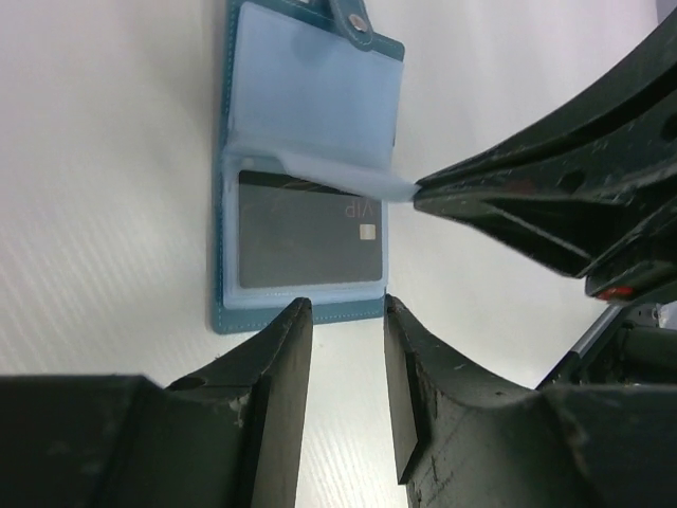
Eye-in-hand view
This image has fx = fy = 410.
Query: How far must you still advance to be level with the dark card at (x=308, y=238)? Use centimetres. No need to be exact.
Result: 6 cm
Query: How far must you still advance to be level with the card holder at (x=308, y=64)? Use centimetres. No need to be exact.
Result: 12 cm
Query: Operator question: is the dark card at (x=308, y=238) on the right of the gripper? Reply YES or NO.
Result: NO
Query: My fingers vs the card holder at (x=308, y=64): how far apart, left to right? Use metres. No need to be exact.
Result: 0.02 m left
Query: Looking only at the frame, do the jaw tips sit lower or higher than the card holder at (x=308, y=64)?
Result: lower
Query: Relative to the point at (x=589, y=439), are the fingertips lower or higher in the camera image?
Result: higher
